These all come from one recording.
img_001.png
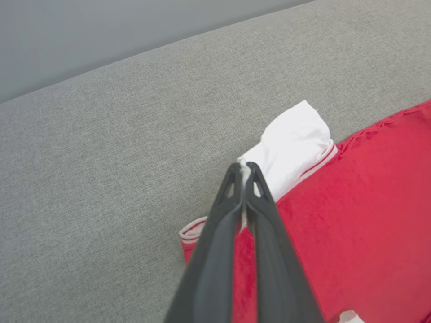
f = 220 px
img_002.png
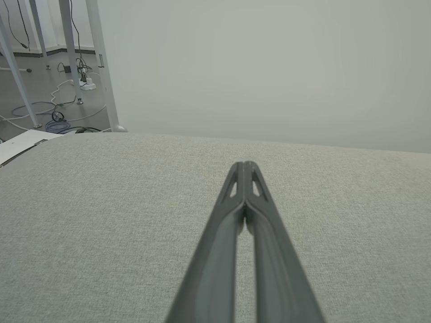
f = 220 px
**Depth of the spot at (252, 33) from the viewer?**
53.7 cm

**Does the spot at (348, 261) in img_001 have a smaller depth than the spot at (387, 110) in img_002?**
yes

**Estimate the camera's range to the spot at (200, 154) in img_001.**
22.8 cm

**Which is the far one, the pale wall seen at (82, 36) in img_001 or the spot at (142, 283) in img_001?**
the pale wall seen at (82, 36) in img_001

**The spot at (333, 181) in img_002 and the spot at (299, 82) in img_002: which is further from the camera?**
the spot at (299, 82) in img_002

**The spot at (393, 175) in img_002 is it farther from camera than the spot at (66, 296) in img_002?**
yes

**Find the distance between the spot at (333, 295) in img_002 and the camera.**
20.0 cm

